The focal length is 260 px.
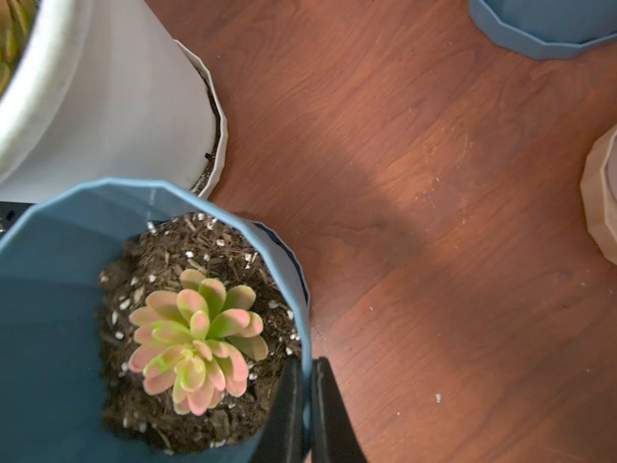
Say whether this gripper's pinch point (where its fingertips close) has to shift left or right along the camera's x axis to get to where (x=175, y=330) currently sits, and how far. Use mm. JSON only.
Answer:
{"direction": "left", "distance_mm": 69}

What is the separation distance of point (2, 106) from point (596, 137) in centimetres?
32.9

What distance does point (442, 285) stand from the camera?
0.198 m

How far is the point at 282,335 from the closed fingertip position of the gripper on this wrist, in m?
0.060

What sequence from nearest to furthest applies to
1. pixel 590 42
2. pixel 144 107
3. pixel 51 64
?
pixel 51 64 < pixel 144 107 < pixel 590 42

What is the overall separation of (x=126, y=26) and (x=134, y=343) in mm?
153

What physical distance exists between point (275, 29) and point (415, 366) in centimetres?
28.1

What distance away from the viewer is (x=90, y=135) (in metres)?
0.120

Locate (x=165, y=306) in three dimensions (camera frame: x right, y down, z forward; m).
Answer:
(-0.077, 0.037, 0.140)

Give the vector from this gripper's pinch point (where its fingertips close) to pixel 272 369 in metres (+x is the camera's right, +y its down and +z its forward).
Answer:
(-0.021, 0.025, 0.054)

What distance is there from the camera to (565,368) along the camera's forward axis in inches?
7.36

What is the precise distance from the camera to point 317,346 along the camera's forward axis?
0.684ft

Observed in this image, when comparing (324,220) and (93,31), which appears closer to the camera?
(93,31)

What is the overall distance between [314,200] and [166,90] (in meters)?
0.120

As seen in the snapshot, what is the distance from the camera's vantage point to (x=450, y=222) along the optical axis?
19.7 cm

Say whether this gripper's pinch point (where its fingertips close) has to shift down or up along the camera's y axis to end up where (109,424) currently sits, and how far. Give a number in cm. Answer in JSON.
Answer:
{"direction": "down", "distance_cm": 5.0}

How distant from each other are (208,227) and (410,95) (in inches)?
7.00

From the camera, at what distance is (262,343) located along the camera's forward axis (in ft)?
0.488

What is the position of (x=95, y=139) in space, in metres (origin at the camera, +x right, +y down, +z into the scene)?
(-0.102, -0.041, 0.122)

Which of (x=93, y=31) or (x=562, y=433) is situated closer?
(x=93, y=31)

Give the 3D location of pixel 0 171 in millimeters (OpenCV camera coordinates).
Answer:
(-117, -21, 98)

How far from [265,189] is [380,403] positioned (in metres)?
0.182

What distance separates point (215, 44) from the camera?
22.6 cm

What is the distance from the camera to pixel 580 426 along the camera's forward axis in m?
0.187

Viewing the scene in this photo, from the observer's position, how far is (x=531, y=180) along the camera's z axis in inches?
7.49

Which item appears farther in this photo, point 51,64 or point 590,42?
point 590,42

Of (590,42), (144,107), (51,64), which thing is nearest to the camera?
(51,64)
